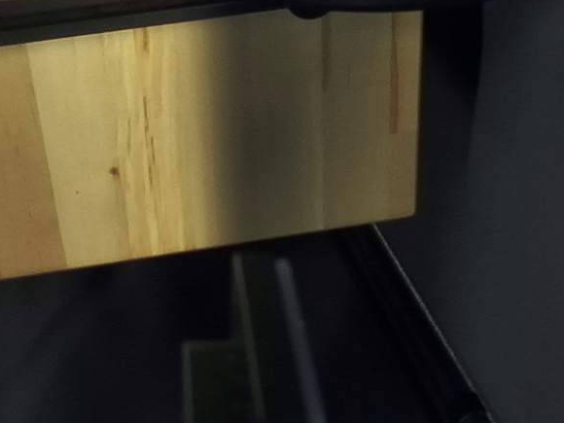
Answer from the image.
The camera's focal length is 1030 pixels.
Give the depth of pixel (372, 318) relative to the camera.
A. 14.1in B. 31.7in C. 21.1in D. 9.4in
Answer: B. 31.7in
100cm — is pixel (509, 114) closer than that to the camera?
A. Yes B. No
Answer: A. Yes
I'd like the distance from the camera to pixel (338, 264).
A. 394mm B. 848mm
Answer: B. 848mm
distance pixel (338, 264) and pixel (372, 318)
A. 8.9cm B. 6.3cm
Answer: B. 6.3cm
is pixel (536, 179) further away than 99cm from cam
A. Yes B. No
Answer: B. No
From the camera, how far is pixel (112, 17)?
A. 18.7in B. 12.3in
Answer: A. 18.7in
